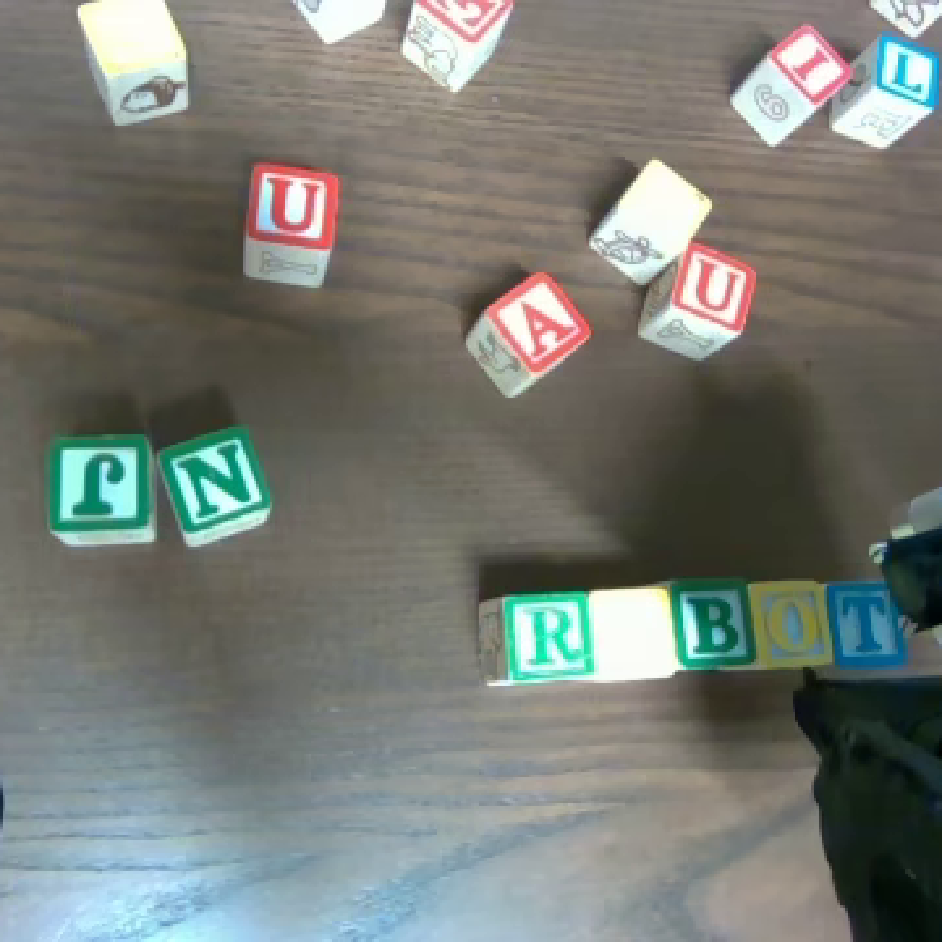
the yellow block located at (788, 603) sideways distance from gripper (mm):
right: 135
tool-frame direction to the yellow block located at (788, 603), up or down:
down
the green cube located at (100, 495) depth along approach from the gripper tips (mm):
160
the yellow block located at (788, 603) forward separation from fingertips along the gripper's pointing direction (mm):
175
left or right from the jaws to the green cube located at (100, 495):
left
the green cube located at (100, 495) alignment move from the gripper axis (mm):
left: 92 / down: 49
